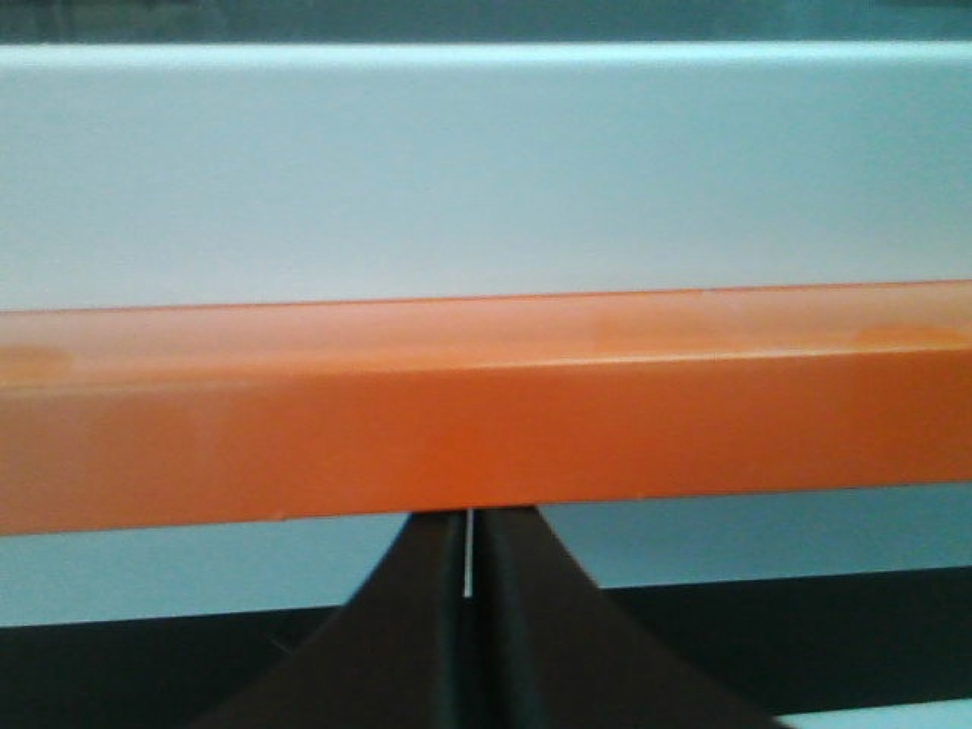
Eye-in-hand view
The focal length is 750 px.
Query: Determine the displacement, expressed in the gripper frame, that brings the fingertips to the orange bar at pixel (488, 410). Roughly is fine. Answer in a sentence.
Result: I can touch the orange bar at pixel (488, 410) with my fingertips by moving 0 centimetres to the right, 3 centimetres up and 1 centimetre back.
